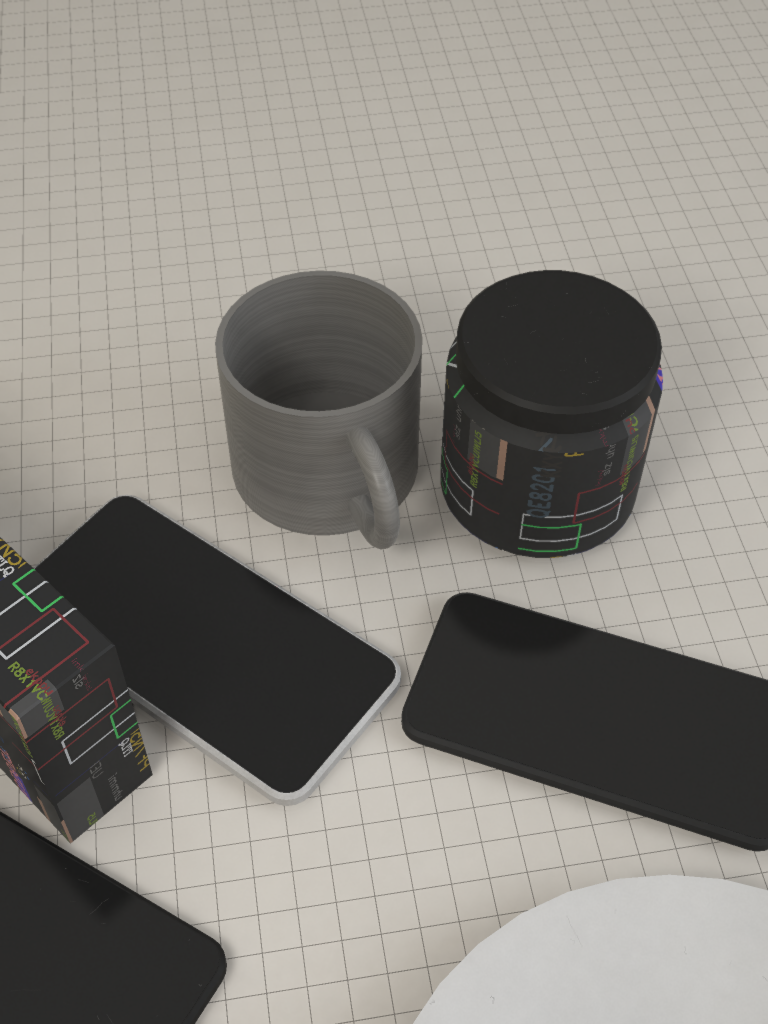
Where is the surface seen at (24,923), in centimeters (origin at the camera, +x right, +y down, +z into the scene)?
(-12.5, 14.3, 45.8)

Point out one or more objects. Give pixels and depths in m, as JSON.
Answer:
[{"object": "jar", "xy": [549, 412], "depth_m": 0.493}]

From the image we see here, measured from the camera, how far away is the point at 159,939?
0.454 metres

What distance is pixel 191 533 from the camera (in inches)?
22.17

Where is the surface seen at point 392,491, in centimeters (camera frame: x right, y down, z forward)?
(0.3, -0.8, 51.2)

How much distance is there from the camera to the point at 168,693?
51.5 centimetres

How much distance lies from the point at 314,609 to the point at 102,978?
0.540 ft

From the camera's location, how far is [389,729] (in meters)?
0.514

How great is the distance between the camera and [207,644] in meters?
0.529

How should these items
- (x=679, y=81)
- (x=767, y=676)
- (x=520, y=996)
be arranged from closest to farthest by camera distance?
1. (x=520, y=996)
2. (x=767, y=676)
3. (x=679, y=81)

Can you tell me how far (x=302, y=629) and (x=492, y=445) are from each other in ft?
0.350

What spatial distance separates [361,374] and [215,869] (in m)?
0.236

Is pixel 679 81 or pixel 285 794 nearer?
pixel 285 794

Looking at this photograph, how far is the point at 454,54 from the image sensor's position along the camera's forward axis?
2.623ft

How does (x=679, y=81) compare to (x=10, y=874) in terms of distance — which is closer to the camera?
(x=10, y=874)

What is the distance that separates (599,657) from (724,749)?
0.059m

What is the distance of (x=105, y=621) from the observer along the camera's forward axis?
0.535 m

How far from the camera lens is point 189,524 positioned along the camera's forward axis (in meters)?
0.576
